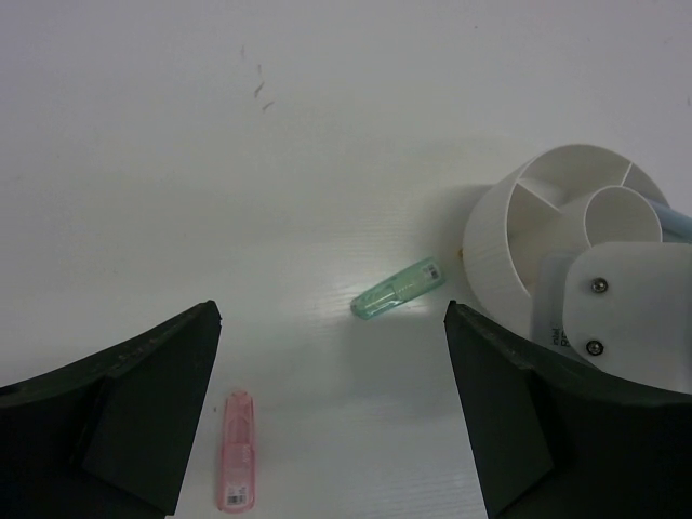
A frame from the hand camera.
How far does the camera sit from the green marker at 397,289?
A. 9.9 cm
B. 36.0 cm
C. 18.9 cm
B.
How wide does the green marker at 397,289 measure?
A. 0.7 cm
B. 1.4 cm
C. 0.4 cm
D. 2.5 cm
D.
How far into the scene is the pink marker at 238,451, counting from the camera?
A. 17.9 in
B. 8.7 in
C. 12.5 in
C.
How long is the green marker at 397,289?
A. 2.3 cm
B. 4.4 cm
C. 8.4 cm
C.
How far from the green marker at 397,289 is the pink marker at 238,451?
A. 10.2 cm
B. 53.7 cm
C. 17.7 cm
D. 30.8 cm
C.
